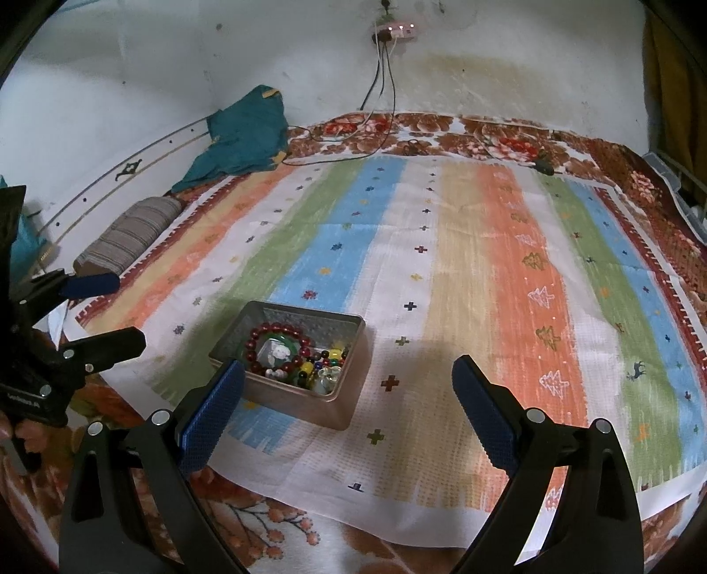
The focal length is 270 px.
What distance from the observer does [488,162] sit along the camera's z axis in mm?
661

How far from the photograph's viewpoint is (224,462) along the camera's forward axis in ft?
0.605

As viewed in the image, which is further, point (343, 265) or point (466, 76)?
point (466, 76)

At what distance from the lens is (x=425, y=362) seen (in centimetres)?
27.5

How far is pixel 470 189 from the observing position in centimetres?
55.1

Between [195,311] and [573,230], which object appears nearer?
[195,311]

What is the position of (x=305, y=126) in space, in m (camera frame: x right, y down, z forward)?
(-0.210, -0.721, 1.037)

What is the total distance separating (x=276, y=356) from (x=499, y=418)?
0.270 m

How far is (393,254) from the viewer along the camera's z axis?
414 millimetres

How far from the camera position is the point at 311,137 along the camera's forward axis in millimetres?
957

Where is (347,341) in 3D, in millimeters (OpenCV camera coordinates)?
(-6, 55, 284)

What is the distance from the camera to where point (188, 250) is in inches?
20.97

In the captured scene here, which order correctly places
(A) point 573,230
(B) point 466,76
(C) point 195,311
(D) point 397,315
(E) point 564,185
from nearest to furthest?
(D) point 397,315
(C) point 195,311
(A) point 573,230
(E) point 564,185
(B) point 466,76

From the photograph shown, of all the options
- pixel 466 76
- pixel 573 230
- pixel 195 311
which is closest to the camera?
pixel 195 311

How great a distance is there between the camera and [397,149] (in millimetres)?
788

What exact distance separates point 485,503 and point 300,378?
0.727 feet

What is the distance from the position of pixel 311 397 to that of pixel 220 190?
2.675 feet

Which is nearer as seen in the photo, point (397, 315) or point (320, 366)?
point (320, 366)

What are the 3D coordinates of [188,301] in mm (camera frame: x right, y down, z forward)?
(-276, 22, 399)

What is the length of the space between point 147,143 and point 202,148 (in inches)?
12.14

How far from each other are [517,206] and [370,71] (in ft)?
2.671

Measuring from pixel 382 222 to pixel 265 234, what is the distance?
9.06 inches

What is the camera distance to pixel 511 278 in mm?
344
